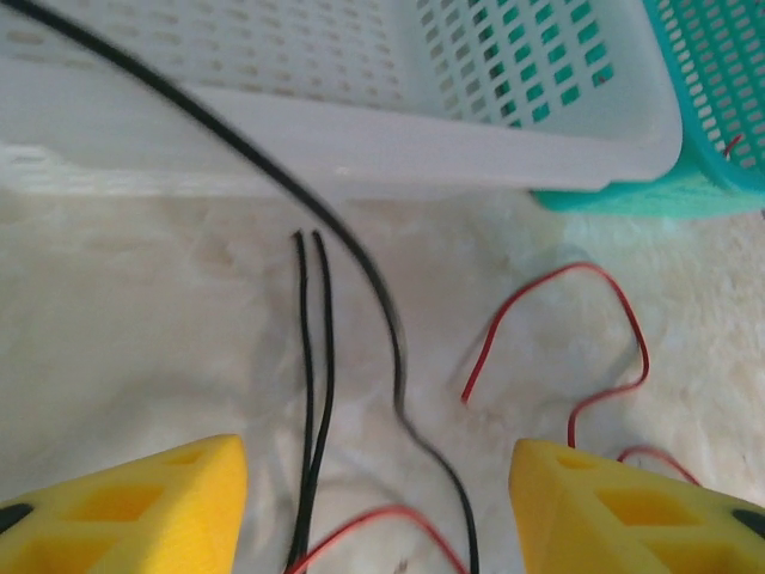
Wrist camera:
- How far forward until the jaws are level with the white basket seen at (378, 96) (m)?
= 0.190
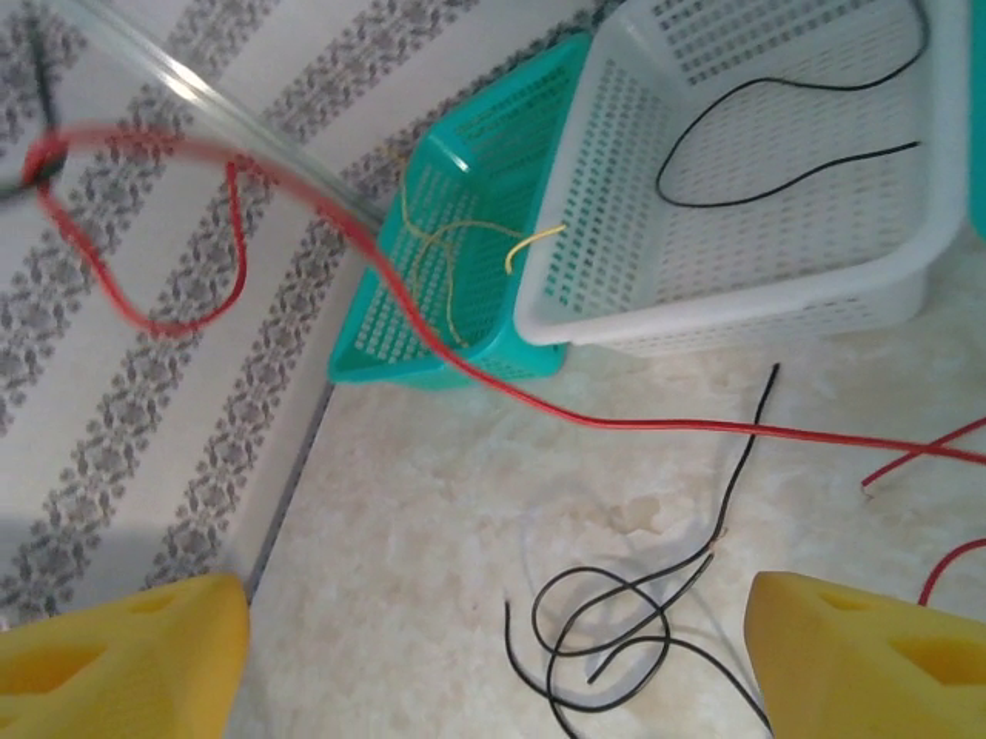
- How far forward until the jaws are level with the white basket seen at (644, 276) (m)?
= 0.413
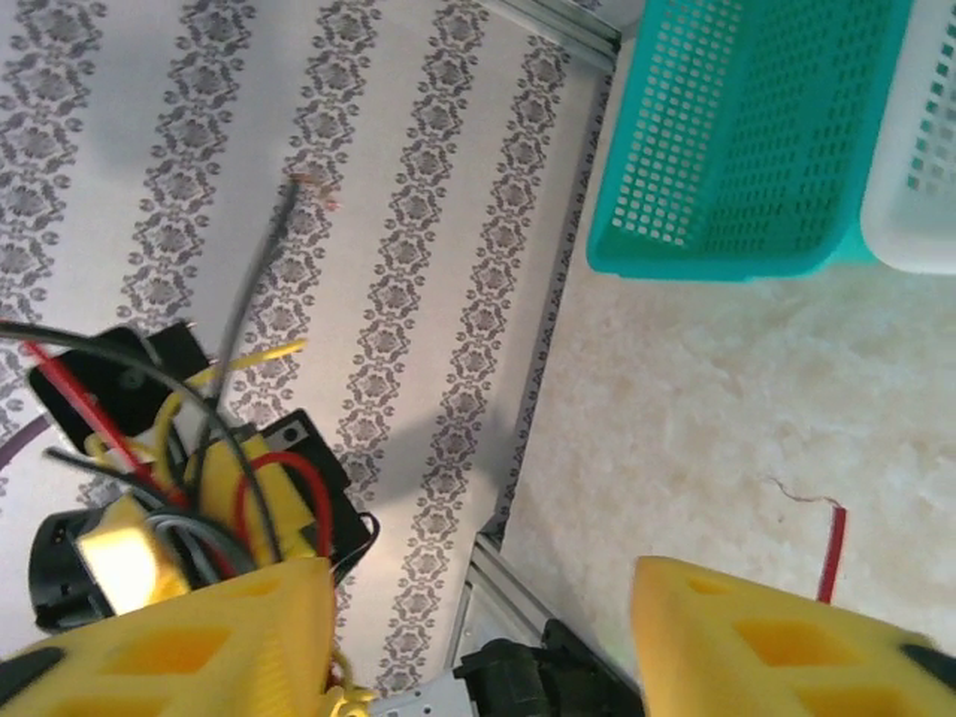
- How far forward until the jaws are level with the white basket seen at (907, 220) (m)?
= 0.248
